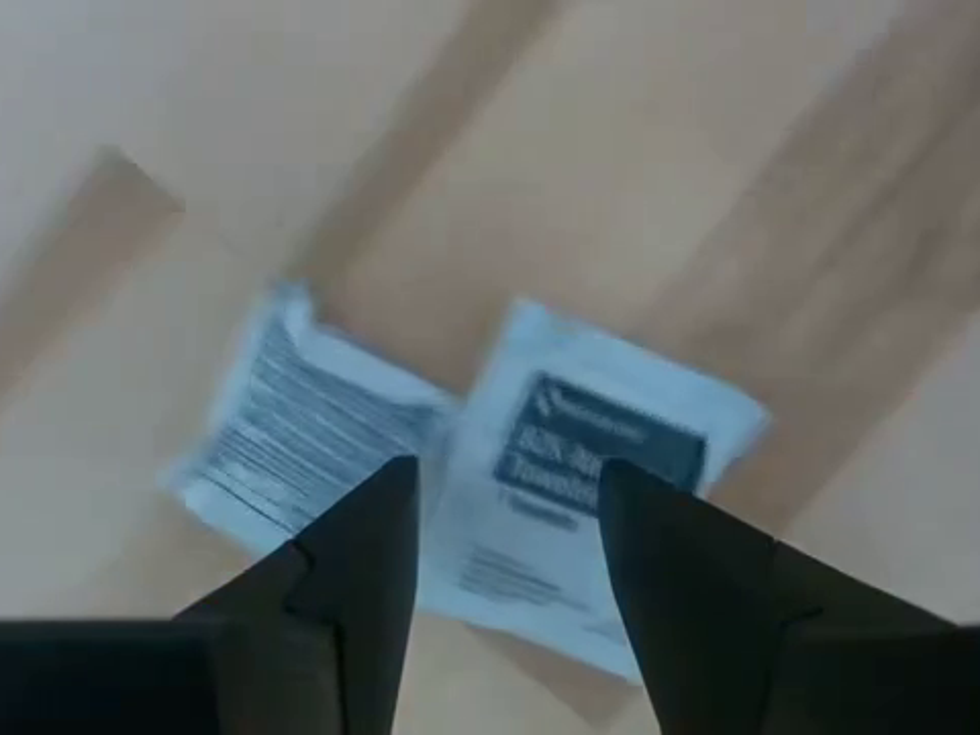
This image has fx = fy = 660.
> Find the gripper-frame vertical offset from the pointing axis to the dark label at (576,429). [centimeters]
Up: 0.6 cm.
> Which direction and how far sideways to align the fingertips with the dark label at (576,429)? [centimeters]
Right: 1.1 cm.
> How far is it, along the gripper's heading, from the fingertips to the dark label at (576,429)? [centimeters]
0.9 cm.
